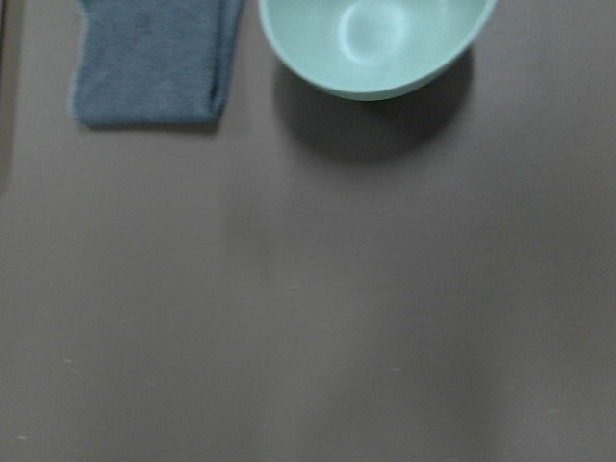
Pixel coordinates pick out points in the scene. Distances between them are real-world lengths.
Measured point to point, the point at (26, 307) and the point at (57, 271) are 3.7 centimeters apart.
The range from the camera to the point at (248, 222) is 30.9 centimeters.
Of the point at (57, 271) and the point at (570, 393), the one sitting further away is the point at (57, 271).
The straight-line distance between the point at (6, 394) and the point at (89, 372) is 7.3 centimeters.
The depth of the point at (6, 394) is 33.4 centimeters.
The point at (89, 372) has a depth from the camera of 32.2 centimeters.
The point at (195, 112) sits 32.2 centimeters from the camera.
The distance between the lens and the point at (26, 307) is 33.9 centimeters.
